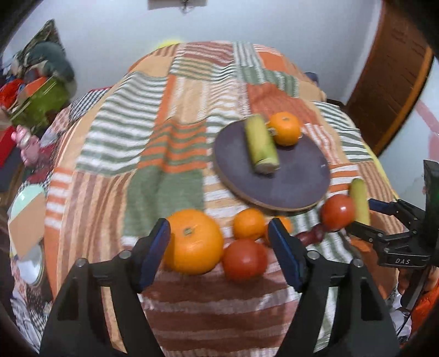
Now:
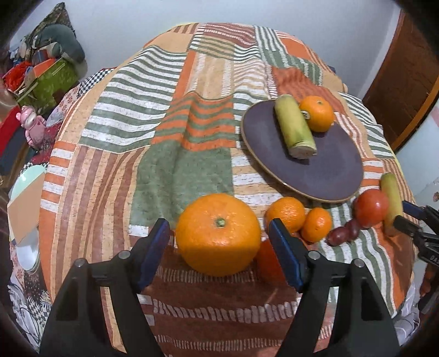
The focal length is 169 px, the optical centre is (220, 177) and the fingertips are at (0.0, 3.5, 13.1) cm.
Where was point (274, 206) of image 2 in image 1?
[237, 217]
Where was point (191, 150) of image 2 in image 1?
[170, 173]
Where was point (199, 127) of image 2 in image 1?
[177, 151]
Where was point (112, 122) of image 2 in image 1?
[103, 149]
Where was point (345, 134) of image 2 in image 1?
[315, 145]
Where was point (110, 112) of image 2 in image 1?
[101, 140]
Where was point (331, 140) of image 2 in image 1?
[298, 152]
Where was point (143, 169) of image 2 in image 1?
[131, 191]
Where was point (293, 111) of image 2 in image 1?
[259, 130]
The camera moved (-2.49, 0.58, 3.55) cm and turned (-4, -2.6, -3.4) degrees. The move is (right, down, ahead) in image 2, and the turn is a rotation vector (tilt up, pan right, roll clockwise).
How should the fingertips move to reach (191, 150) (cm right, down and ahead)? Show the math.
Match in image 1: (170, 173)
Lens distortion: too large to triangulate
Depth ≈ 20.1 cm
Right of the camera = (x - centre x) * depth / focal length = (191 - 220) * 20.1 / 169 = -3.4 cm
Down from the camera = (y - centre y) * depth / focal length = (150 - 177) * 20.1 / 169 = -3.2 cm
Offset = (right, down, depth) - fingertips = (-3.4, -3.2, 20.1) - (0.0, 3.5, 13.1) = (-3.4, -6.7, 7.0) cm
Would the fingertips close on that exact spot? no
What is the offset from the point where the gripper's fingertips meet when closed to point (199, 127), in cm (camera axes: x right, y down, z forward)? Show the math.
Match in image 1: (177, 151)
Lens distortion: too large to triangulate
Depth ≈ 22.8 cm
Right of the camera ≈ -2.9 cm
Down from the camera ≈ -6.9 cm
Offset = (right, down, depth) - fingertips = (-2.9, -6.9, 22.8) - (0.0, 3.5, 13.1) = (-2.9, -10.4, 9.7) cm
Would the fingertips close on that exact spot? no
